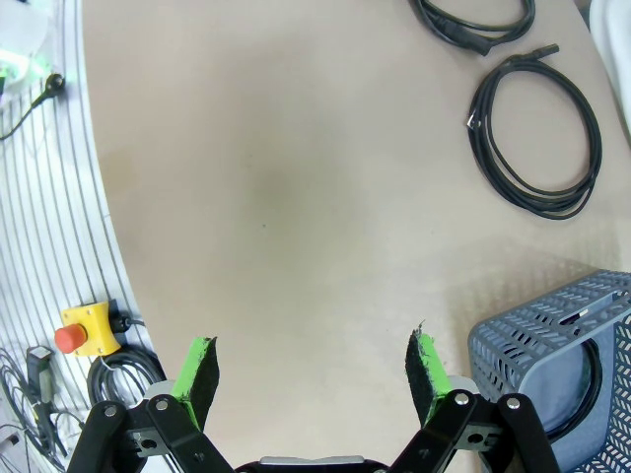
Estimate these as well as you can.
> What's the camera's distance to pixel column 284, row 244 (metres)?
roughly 0.319 metres
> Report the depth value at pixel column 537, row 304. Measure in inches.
roughly 11.7 inches
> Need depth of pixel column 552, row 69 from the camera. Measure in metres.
roughly 0.286 metres
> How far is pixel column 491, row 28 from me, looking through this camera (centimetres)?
roughly 29.1 centimetres
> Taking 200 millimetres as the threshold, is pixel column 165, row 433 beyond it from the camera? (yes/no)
no
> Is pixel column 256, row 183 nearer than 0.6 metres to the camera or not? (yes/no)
yes
